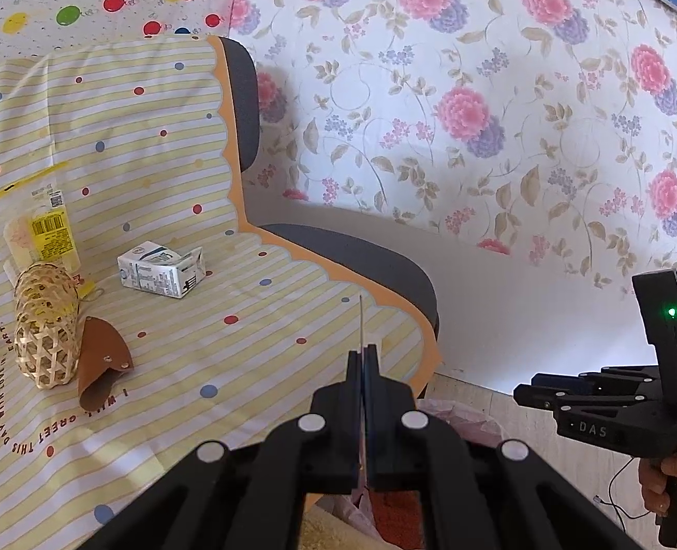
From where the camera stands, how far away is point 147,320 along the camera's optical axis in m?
0.30

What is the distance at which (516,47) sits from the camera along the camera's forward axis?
1.395ft

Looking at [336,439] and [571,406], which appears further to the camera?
[571,406]

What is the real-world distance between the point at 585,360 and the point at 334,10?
1.06 metres

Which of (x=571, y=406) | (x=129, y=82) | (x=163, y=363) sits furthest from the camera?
(x=129, y=82)

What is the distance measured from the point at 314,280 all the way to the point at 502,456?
0.33 m

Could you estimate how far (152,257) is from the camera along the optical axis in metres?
0.35

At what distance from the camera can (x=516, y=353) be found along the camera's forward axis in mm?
722

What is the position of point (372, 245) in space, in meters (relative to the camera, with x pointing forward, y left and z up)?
(0.462, -0.049, 0.043)

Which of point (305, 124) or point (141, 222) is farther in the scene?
point (305, 124)

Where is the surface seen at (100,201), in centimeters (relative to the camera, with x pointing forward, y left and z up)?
(32.4, 31.3, 9.8)

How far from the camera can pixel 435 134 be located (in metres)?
0.59

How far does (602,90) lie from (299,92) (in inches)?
26.27

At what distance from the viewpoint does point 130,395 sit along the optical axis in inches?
8.07

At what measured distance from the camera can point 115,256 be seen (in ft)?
1.19

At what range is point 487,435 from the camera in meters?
0.41

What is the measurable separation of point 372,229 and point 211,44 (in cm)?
53.6
